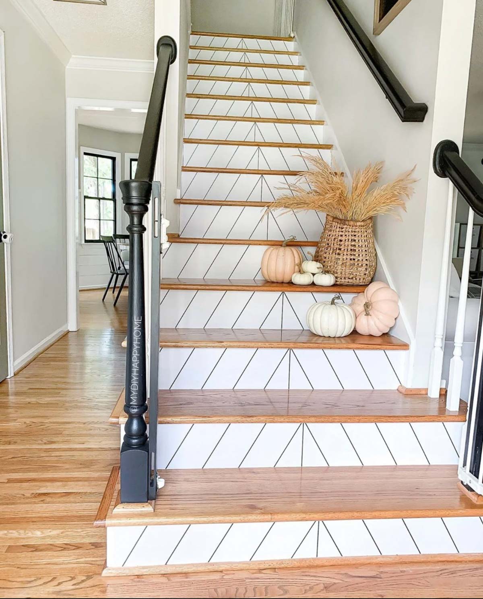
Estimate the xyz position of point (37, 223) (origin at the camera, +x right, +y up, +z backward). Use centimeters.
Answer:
(-159, 59, -358)

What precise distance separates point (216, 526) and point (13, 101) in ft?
9.99

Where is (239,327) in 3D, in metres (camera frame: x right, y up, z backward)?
(-0.01, -0.12, -2.03)

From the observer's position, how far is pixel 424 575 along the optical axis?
4.33 feet

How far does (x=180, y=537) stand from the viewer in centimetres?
128

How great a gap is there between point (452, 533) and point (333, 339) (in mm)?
748

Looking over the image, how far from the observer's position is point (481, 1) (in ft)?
9.44

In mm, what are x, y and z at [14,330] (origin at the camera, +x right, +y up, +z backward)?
(-1581, -216, -3209)

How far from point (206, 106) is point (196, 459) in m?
2.50

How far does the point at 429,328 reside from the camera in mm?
1785

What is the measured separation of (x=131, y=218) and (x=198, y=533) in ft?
2.89

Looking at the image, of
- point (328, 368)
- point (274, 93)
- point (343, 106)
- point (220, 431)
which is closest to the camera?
point (220, 431)

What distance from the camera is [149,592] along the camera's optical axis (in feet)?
3.94

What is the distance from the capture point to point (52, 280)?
3992 mm

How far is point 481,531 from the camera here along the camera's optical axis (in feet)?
4.57

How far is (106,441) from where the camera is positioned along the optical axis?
221 centimetres

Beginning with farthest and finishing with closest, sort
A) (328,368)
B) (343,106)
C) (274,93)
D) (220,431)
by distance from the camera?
(274,93), (343,106), (328,368), (220,431)

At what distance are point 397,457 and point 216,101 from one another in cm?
261

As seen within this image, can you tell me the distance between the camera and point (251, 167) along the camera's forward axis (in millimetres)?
2850

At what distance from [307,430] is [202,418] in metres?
0.35

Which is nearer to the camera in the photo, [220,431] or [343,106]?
[220,431]

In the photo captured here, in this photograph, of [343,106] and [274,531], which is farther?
[343,106]

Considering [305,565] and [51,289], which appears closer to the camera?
[305,565]
